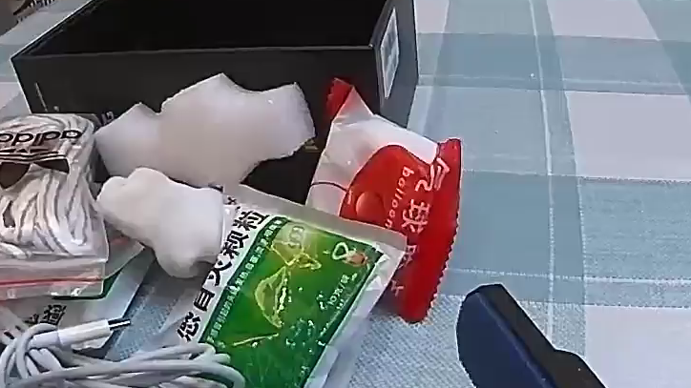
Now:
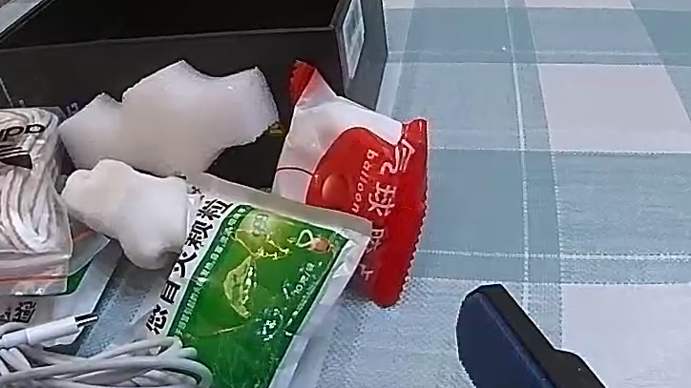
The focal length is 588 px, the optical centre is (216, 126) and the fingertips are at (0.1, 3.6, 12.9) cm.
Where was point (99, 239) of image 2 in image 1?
[133, 246]
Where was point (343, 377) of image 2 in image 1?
out of view
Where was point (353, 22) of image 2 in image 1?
[390, 42]
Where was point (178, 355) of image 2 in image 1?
[212, 360]
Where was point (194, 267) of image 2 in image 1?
[229, 275]
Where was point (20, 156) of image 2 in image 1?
[57, 160]
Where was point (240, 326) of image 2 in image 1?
[274, 335]
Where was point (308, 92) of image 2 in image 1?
[345, 110]
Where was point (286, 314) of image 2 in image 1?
[319, 325]
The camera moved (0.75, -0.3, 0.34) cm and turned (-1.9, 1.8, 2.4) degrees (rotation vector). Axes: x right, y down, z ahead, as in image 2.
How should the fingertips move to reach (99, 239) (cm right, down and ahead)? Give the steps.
Match in image 1: (133, 246)
Lens distortion: too large to triangulate
Depth ≈ 21.8 cm
Right of the camera = (x - centre x) · depth / focal length = (99 - 216) · 21.8 / 588 = -4.3 cm
Down from the camera = (y - centre y) · depth / focal length = (239 - 126) · 21.8 / 588 = 4.2 cm
From the fingertips = (right, down, depth) - fingertips = (-4.3, 4.2, 21.8) - (0.1, 3.6, 12.9) = (-4.4, 0.6, 8.9) cm
Between the fingers? no
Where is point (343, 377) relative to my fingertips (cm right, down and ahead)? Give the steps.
Match in image 1: out of view, so can't triangulate
Depth ≈ 18.3 cm
Right of the camera ≈ 4.3 cm
Down from the camera ≈ 8.5 cm
From the fingertips = (right, down, depth) - fingertips = (4.3, 8.5, 18.3) - (0.1, 3.6, 12.9) = (4.2, 4.9, 5.4) cm
Between the fingers? no
